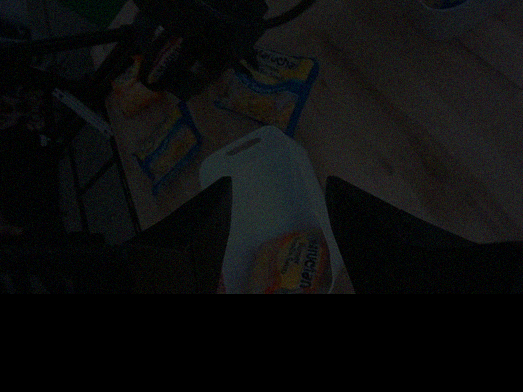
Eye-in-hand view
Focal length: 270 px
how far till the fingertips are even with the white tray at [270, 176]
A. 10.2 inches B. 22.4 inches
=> A
